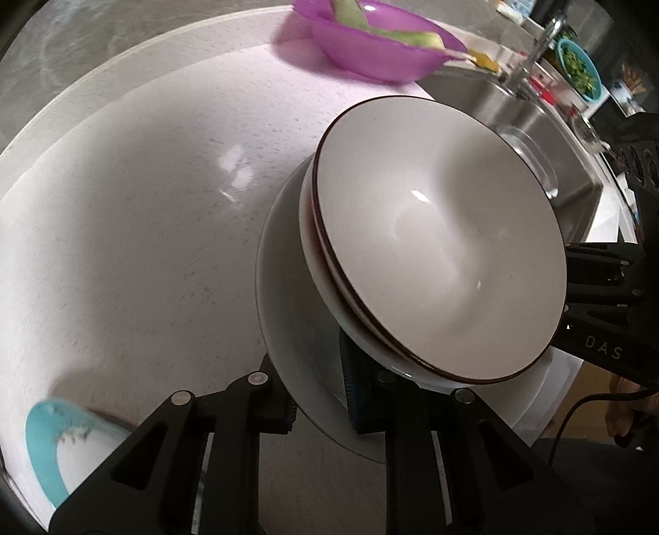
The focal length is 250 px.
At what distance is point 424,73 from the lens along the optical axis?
189 millimetres

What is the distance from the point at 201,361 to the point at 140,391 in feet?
0.16

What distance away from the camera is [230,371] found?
12.4 cm

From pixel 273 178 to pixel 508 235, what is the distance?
0.15m

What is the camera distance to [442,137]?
0.338ft

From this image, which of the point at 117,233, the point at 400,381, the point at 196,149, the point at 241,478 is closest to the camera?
the point at 241,478

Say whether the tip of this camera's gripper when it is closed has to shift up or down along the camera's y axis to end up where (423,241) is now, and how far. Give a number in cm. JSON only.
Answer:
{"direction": "up", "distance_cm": 4.7}

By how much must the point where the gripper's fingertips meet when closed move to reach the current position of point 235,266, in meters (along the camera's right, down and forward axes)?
(-0.051, -0.035, 0.015)

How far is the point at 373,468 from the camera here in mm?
112

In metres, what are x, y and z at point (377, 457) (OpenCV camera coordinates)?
(0.019, 0.063, 0.065)

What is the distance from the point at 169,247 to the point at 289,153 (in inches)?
4.29

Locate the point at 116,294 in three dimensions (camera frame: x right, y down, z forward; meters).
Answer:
(-0.136, 0.018, 0.128)

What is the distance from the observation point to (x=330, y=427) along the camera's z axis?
0.225ft

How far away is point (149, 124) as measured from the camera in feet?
0.58

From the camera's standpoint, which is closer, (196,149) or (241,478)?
(241,478)

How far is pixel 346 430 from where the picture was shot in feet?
0.23

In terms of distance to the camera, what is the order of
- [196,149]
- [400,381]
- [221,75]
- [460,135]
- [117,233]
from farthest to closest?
1. [221,75]
2. [196,149]
3. [117,233]
4. [460,135]
5. [400,381]

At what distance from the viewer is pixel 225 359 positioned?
0.416ft

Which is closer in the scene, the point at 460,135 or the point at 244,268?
the point at 460,135

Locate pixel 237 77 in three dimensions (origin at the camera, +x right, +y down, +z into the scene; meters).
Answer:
(-0.090, -0.203, 0.207)

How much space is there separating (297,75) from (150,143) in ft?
0.54

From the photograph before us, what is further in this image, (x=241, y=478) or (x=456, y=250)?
(x=456, y=250)

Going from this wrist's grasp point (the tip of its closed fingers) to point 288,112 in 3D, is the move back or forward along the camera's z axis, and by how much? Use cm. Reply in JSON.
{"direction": "forward", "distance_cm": 6.2}

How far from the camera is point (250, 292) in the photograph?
5.59 inches

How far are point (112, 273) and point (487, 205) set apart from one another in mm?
231

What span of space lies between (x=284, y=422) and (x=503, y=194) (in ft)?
0.45

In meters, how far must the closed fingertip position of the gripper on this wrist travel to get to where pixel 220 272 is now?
0.07
